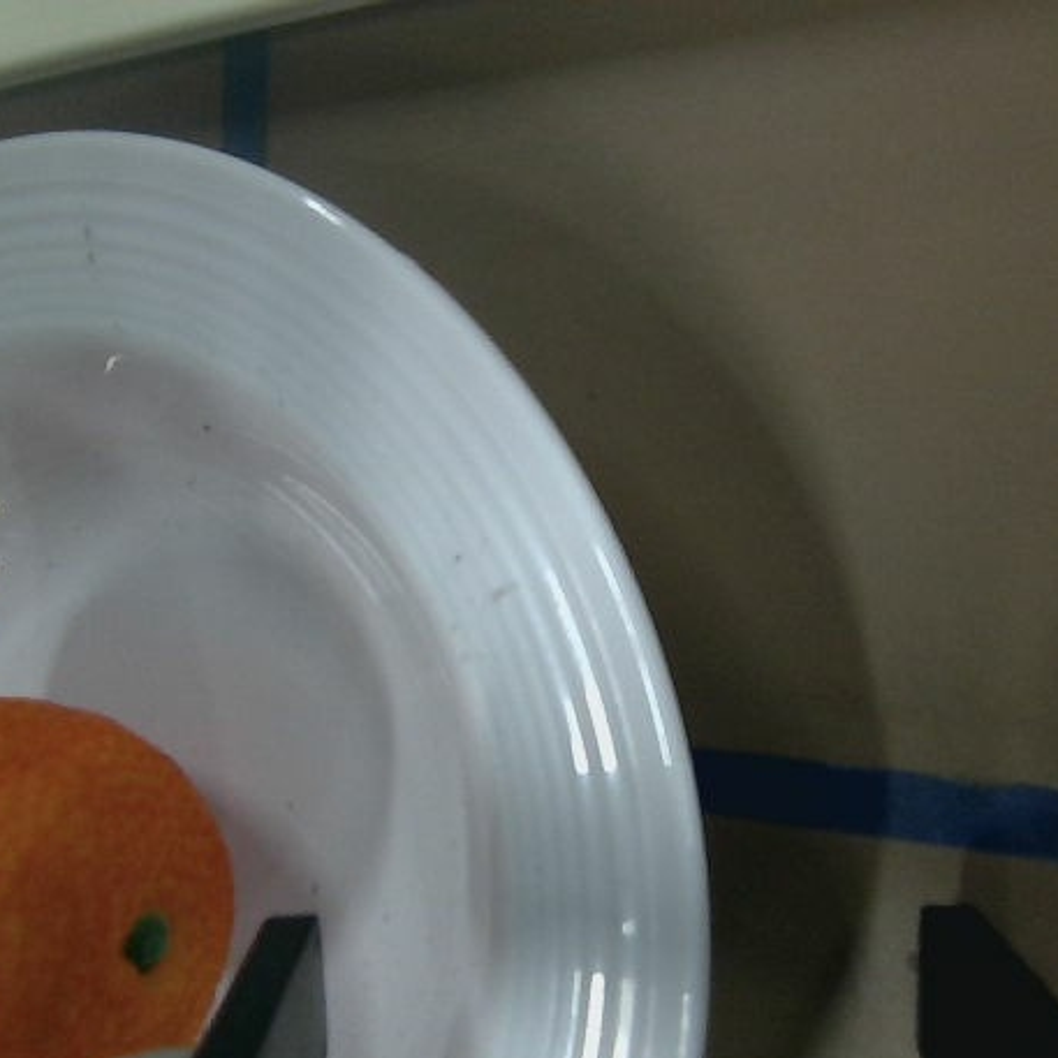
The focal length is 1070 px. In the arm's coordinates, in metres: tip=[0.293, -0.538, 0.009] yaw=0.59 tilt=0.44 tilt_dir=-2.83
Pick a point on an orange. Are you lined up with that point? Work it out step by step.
Orange: pixel (12, 869)
Spot straight below the gripper: (616, 950)
Gap right in the image ≈ -0.068 m
Gap up in the image ≈ 0.018 m
Image right, in the arm's axes = (cos(yaw), sin(yaw)) = (cos(0.59), sin(0.59)) = (0.831, 0.556)
Image up, in the arm's axes = (-sin(yaw), cos(yaw)) = (-0.556, 0.831)
Move = gap right × image right + gap up × image up = -0.068 × (0.831, 0.556) + 0.018 × (-0.556, 0.831) = (-0.067, -0.023) m
Goal = tip + move = (0.293, -0.538) + (-0.067, -0.023) = (0.226, -0.561) m
Length of the move = √((-0.067)² + (-0.023)²) = 0.071 m
Lined up (within 0.02 m)? 0.071 ≥ 0.02, so no
